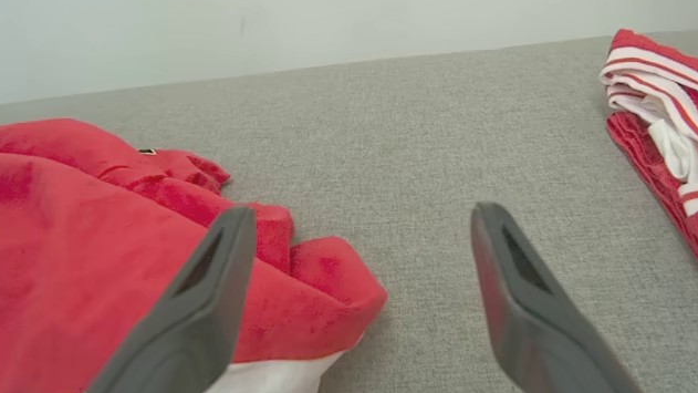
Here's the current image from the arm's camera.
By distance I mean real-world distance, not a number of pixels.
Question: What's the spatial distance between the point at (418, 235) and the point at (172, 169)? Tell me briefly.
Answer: Around 13.8 centimetres, point to point.

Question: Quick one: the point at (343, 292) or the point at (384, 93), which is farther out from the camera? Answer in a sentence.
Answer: The more distant is the point at (384, 93).

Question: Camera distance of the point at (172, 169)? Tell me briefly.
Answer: 29.5 centimetres or so.

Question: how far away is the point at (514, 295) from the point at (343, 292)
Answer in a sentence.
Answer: My estimate is 11.7 centimetres.

